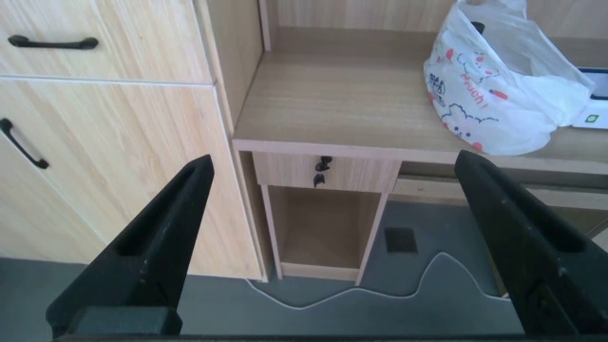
Q: distance between the point at [293, 231] and the bag seen at [503, 85]?
[a] 123.4 cm
[b] 73.2 cm

[b]

Straight-line distance, the point at [443, 327] to the point at [14, 321]?
[a] 74.5 cm
[b] 22.9 cm
[c] 41.3 cm
[d] 134.4 cm

[d]

Taking depth into account, what's the distance between the point at [187, 105] and the point at [425, 14]?
[a] 28.2 cm
[b] 61.4 cm

[b]

What's the z-distance of the bag seen at [503, 85] from the camera?
[a] 74.7 cm
[b] 48.1 cm
[c] 115.9 cm

[b]

